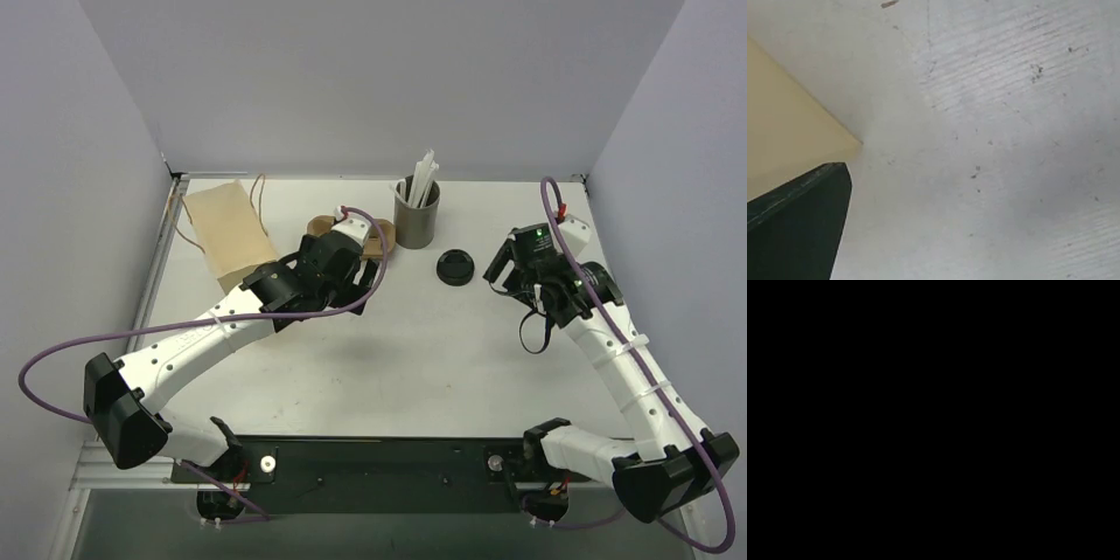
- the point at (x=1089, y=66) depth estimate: 12.9 inches
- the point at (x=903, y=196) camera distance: 14.5 inches
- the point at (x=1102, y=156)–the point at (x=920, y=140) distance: 4.9 inches
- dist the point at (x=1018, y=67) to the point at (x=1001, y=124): 1.6 inches
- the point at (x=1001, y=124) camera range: 13.6 inches
